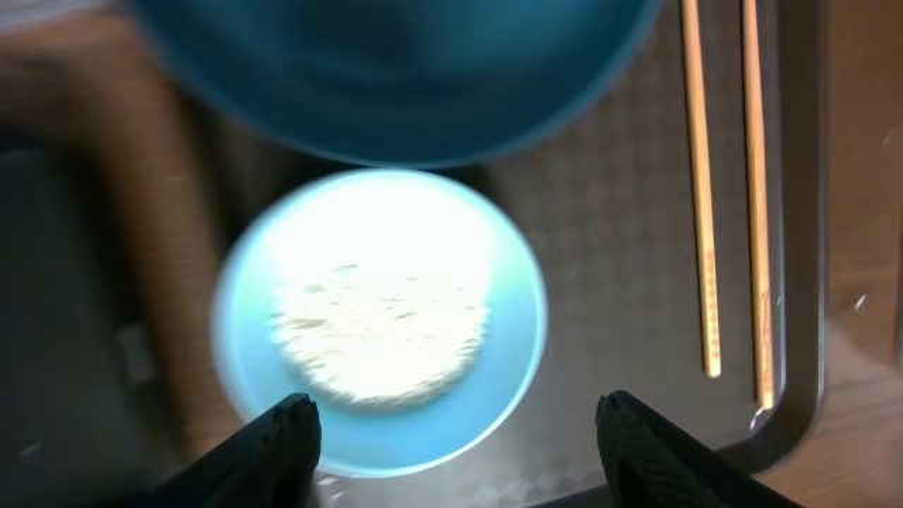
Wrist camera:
Distance check: which is closer to the gripper's fingertips, the black tray at [594, 191] or the bowl at [387, 219]?
=> the bowl
Where is the blue plate at [412, 83] vertically in the frame compared to the black tray at [594, 191], up or down?
=> up
Horizontally in the photo, is the path from the black tray at [594, 191] to the blue plate at [412, 83] to the right or to the left?
=> left
Would the gripper's fingertips be past the blue plate at [412, 83] after a 6 cm push forward? Write 1 for yes and 0 for no.
=> 0
